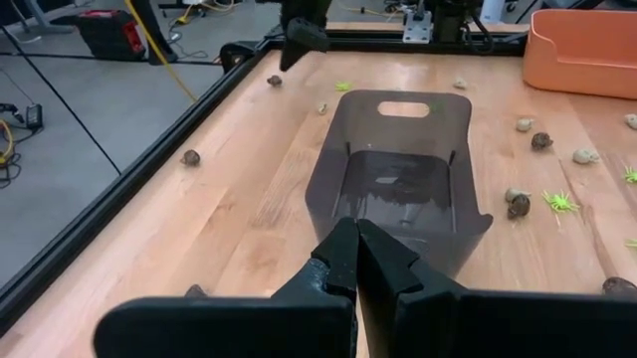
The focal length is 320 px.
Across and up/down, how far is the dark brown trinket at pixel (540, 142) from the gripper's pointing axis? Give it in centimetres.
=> right 25.8, then down 3.2
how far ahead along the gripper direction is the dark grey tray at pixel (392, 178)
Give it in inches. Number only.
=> 10.3
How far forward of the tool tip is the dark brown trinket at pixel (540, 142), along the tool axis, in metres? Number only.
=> 0.289
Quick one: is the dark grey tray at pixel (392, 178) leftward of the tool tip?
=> no
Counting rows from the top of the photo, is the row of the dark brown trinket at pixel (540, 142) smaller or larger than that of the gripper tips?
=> smaller
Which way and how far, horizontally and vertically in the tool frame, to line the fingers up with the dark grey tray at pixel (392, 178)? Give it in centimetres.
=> right 7.3, then down 7.0
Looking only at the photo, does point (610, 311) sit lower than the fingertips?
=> yes
